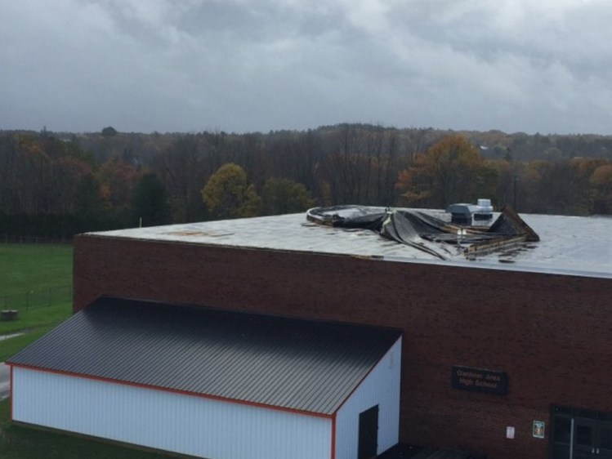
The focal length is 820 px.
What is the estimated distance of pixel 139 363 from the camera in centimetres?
2309

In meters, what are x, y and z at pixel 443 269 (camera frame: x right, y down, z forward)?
(3.76, 1.09, 22.49)

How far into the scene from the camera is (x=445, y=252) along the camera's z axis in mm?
25268

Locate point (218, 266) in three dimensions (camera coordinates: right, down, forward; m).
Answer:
(-2.75, 1.17, 25.76)

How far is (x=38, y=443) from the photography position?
74.4 feet

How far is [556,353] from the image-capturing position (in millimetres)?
21300

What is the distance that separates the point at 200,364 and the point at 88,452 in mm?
3768

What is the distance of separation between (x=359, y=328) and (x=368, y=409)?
9.61 feet

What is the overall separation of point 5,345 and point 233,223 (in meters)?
11.4

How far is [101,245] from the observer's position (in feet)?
90.3

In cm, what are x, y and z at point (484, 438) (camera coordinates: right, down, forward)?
(484, 565, 2221)

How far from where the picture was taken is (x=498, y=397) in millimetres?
22003

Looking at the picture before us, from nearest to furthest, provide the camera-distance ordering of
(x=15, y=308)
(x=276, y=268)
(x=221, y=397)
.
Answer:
(x=221, y=397)
(x=276, y=268)
(x=15, y=308)

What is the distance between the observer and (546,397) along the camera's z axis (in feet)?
70.5

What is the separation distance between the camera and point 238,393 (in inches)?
829

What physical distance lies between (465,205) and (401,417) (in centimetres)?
1335

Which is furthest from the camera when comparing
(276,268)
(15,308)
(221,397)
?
(15,308)

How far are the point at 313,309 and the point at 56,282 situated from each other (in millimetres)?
40615

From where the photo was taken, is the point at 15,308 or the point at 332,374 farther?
the point at 15,308

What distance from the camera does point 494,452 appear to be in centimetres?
2216

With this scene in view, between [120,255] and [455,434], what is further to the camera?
[120,255]

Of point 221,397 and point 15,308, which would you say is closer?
point 221,397

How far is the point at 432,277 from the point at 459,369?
2.61 meters
